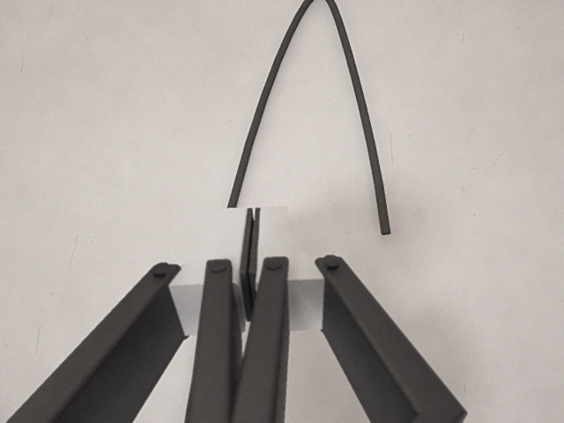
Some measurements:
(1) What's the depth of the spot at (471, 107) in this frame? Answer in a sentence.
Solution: The depth at the spot at (471, 107) is 19.5 cm.
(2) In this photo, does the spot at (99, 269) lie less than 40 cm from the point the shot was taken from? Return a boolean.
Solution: true
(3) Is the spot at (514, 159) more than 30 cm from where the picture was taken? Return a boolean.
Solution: false
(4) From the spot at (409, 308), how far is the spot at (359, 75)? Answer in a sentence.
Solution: Between the spot at (409, 308) and the spot at (359, 75), the distance is 15.1 cm.
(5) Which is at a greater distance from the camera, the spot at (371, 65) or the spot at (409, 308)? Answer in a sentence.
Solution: Of the pair the spot at (371, 65) and the spot at (409, 308), the one farther out is the spot at (371, 65).
